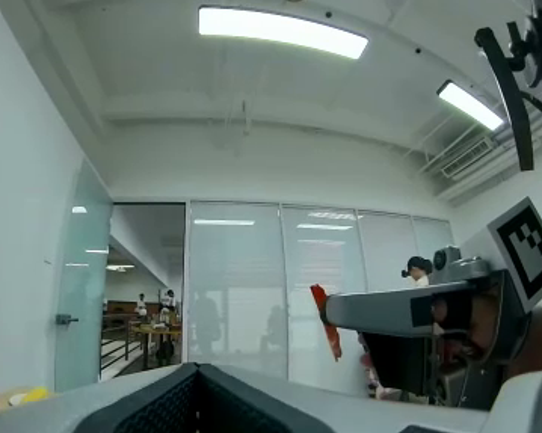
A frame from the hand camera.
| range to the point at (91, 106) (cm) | 189 |
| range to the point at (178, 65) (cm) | 210 |
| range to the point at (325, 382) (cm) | 225 |
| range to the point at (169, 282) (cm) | 371 |
